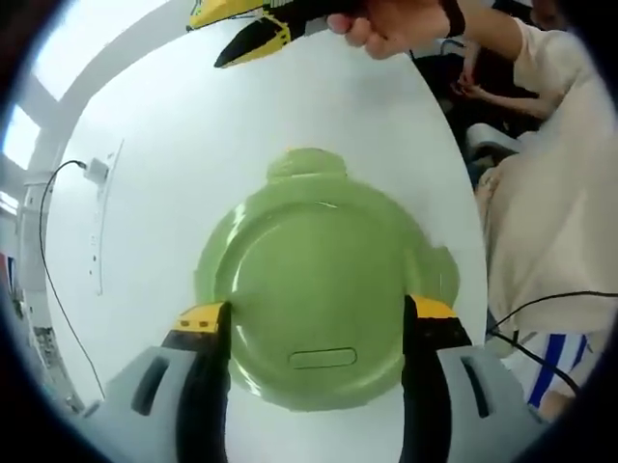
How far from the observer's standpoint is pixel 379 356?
4.15 inches

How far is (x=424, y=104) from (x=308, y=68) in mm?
185

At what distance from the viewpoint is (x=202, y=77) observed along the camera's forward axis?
10.10 inches

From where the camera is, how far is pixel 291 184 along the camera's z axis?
125 millimetres

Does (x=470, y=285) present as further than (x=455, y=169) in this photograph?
No

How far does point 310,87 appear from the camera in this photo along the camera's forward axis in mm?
240

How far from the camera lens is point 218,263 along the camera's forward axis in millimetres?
117

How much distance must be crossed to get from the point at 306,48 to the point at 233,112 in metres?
0.19

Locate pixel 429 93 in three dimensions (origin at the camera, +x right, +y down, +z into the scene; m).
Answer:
(0.183, -0.209, 0.243)

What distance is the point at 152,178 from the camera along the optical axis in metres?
0.21

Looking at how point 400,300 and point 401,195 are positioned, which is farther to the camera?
point 401,195

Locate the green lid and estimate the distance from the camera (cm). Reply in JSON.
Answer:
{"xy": [319, 289], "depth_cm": 11.7}

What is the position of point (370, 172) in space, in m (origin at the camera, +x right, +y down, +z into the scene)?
(0.059, -0.054, 0.211)

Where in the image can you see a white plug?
(93, 172)

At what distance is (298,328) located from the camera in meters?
0.11

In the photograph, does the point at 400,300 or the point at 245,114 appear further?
the point at 245,114

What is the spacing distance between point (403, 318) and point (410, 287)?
0.067 ft

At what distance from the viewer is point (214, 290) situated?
115 mm

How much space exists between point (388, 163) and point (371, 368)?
0.20 meters
